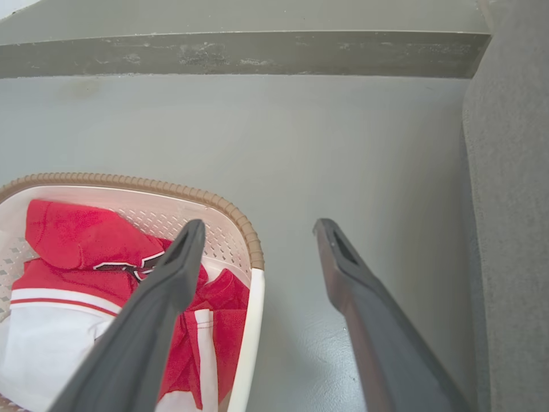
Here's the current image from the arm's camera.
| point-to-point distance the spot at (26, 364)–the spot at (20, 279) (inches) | 3 |
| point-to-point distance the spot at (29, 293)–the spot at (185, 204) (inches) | 7 |
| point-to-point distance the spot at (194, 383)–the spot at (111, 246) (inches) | 6 |
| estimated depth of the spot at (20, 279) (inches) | 10 |
